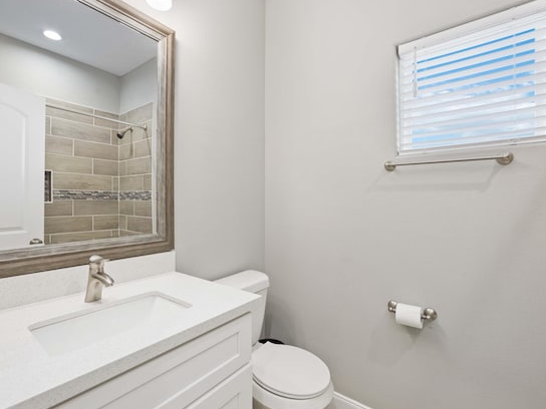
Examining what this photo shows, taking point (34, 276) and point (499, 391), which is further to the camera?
point (499, 391)

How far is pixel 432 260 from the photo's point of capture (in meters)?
1.34

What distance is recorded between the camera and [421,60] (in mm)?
1380

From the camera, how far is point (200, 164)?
4.75 ft

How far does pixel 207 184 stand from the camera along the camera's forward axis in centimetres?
149

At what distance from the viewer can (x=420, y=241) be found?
1.36m

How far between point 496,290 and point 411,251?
1.11 feet

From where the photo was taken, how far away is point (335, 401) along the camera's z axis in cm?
159

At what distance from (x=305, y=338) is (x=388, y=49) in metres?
1.68

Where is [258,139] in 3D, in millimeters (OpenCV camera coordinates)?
(-103, -433, 1846)

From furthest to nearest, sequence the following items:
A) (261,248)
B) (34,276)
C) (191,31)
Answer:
1. (261,248)
2. (191,31)
3. (34,276)

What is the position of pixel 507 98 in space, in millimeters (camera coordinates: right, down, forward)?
(951, -433, 1191)

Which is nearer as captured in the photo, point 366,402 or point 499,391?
point 499,391

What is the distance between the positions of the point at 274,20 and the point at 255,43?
0.22 metres

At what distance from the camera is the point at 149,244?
1.21 m

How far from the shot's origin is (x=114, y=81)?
1.11 metres

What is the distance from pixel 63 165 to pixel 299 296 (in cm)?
141

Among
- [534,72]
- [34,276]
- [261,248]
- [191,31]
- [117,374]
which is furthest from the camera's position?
[261,248]

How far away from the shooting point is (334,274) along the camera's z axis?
5.31ft

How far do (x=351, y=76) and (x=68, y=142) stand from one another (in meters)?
1.39

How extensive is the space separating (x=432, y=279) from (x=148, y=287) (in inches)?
49.6

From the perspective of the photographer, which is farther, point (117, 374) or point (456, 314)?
point (456, 314)

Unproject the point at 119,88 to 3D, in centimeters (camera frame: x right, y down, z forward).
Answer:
(-65, -49, 113)
